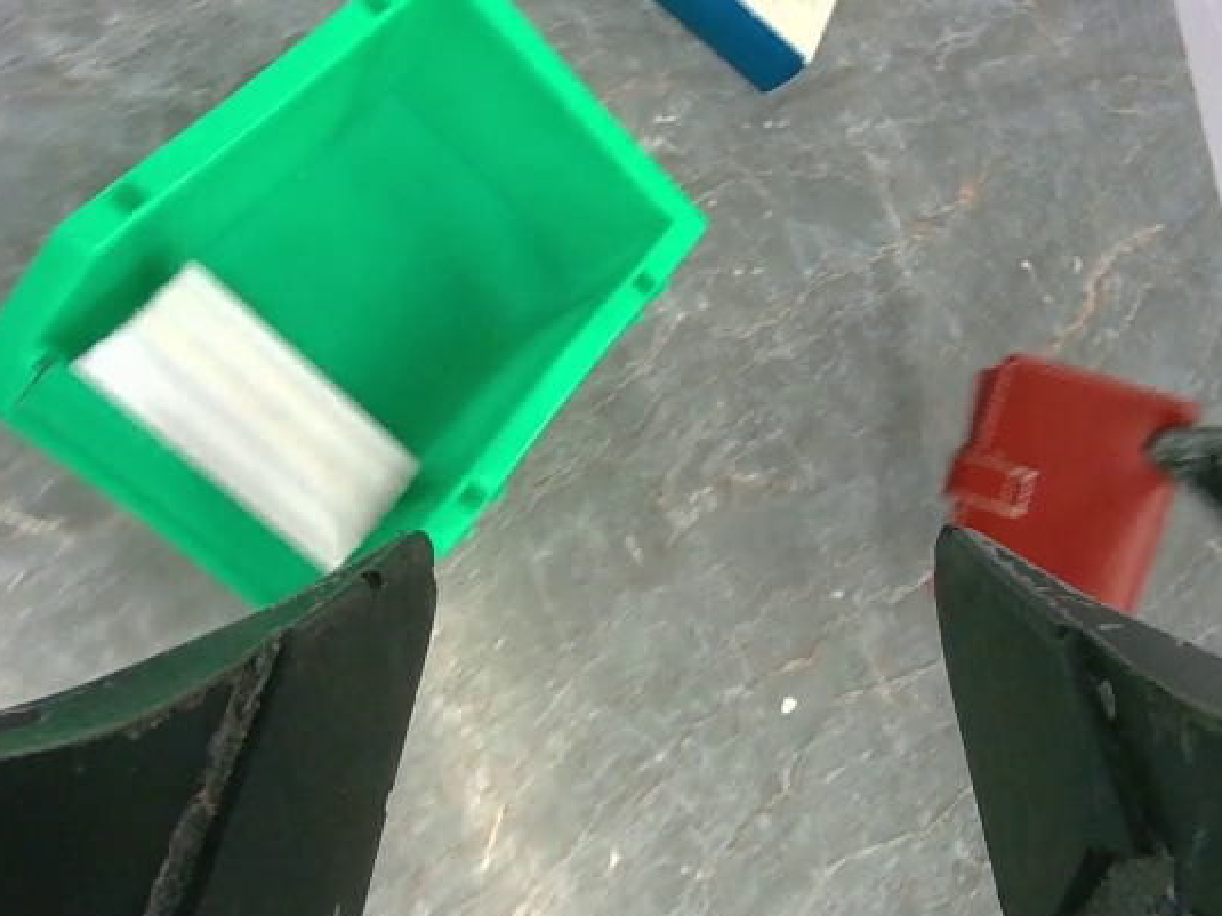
Q: The gripper's maximum opening is 8.3 centimeters. Is the blurred white block at <247, 416> too wide to go between the fingers? Return JSON.
A: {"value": false}
Q: Which horizontal direction must the blurred white block at <247, 416> itself travel to be centred in the picture? Return JSON.
A: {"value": "right"}
Q: How do I get the green plastic bin at <567, 119> to the location of the blurred white block at <247, 416>? Answer in camera directions: left/right, up/down, forward/back. (in cm) Count right and up and forward as positive. Return JSON.
A: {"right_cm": -8.2, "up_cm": -9.6, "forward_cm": -4.3}
